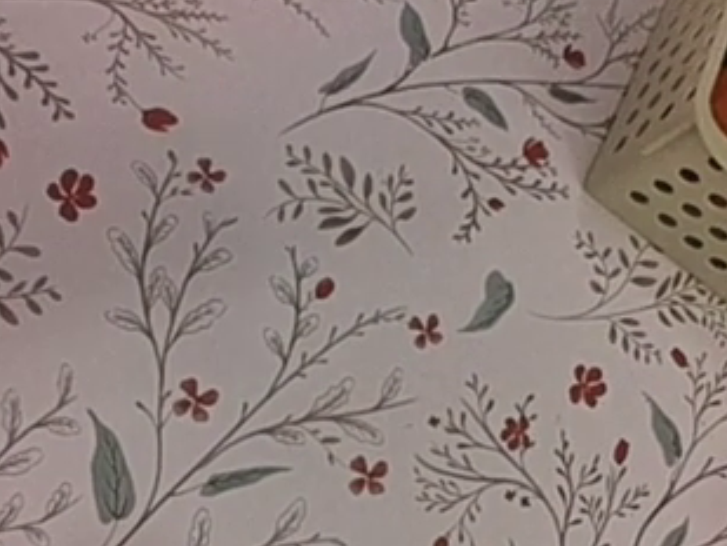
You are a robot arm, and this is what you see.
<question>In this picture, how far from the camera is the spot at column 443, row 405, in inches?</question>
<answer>10.8</answer>
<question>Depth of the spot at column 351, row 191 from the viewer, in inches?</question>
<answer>11.1</answer>
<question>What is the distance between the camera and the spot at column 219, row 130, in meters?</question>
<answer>0.273</answer>
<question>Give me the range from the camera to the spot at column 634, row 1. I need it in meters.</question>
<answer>0.347</answer>
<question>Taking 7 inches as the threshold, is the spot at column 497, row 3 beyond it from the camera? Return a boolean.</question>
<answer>true</answer>
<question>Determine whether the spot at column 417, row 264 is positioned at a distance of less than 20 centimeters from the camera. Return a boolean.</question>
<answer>false</answer>
